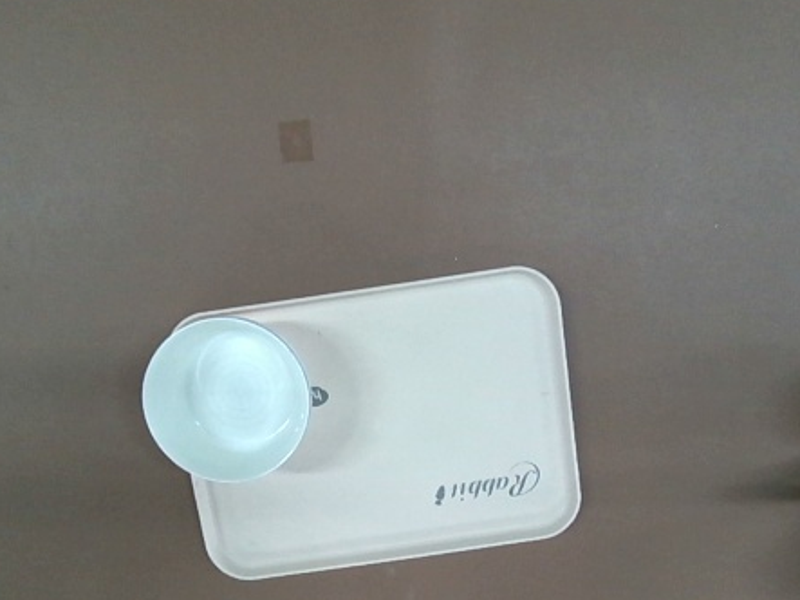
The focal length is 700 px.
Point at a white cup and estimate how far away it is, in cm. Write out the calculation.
Pixel: (224, 382)
Opposite edges: (143, 399), (309, 399)
Apparent size = 309 - 143 = 166 px
Actual size ≈ 11.9 cm
Distance from the camera = focal length · actual size / apparent size = 700 · 11.9 / 166 = 50.2 cm
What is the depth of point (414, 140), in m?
0.524
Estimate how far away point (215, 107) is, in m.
0.520
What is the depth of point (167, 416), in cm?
51.5
